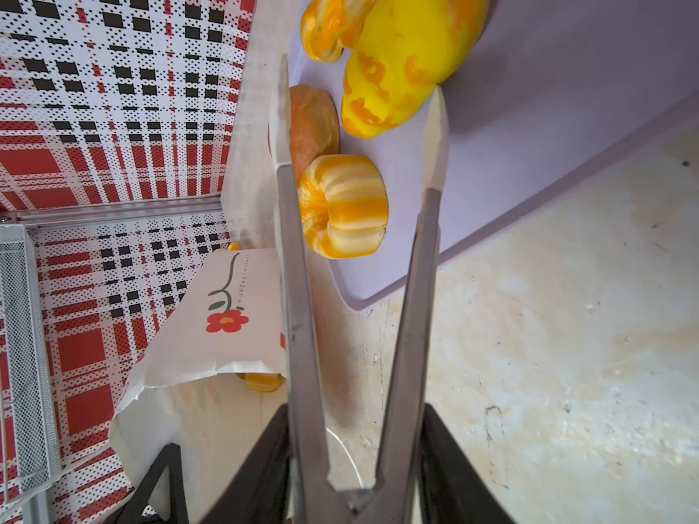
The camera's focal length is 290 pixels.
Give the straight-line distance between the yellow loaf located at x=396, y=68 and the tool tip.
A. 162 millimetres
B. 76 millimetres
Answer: A.
